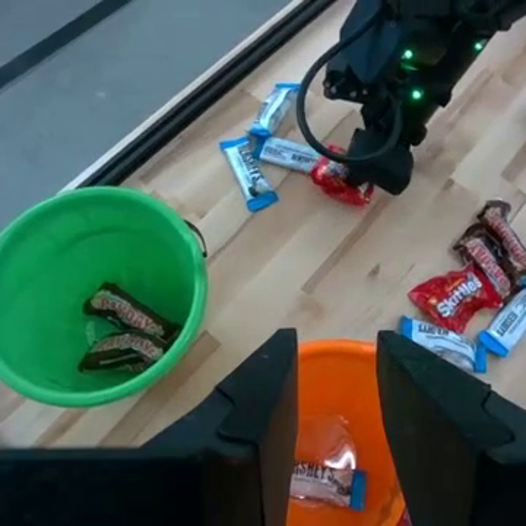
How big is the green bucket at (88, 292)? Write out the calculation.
Real size ≈ 16.6 cm
Edge pixels: (20, 393), (158, 201)
Size in pixels = √((158 - 20)² + (393 - 201)²) = 236 px
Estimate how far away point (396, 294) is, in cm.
50.2
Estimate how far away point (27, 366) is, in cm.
34.5
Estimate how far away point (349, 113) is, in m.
0.578
